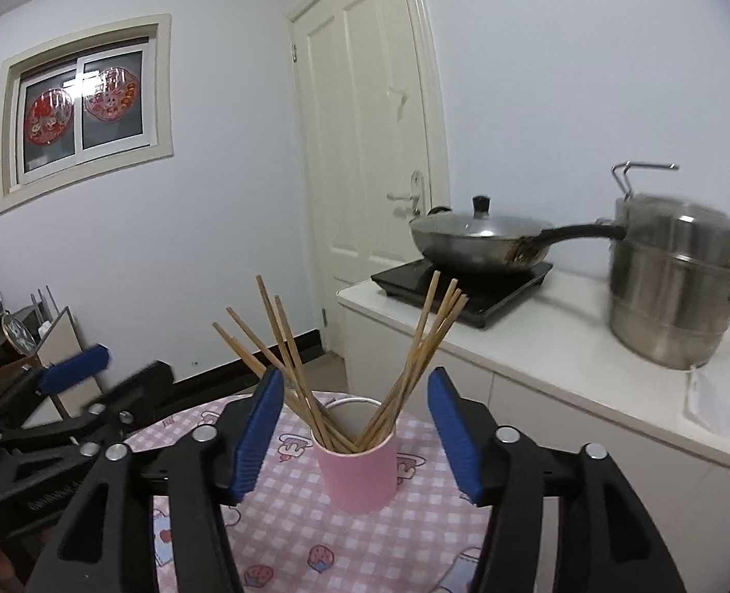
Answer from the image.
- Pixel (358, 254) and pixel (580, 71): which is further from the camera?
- Pixel (358, 254).
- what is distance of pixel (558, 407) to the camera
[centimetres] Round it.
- 34 cm.
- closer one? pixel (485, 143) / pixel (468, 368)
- Pixel (468, 368).
